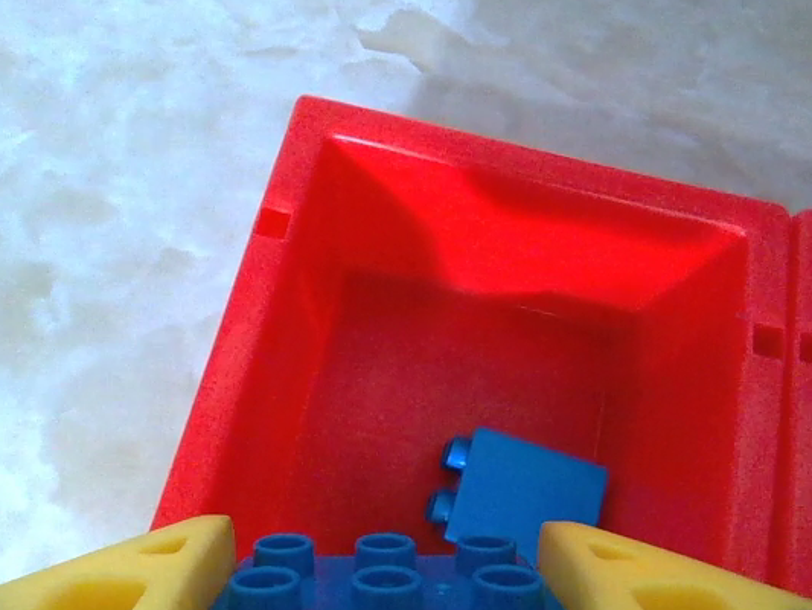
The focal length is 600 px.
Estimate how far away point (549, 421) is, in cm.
19.9
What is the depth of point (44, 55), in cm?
24.0
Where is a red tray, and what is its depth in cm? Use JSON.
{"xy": [442, 282], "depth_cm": 20.3}
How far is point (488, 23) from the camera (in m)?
0.249
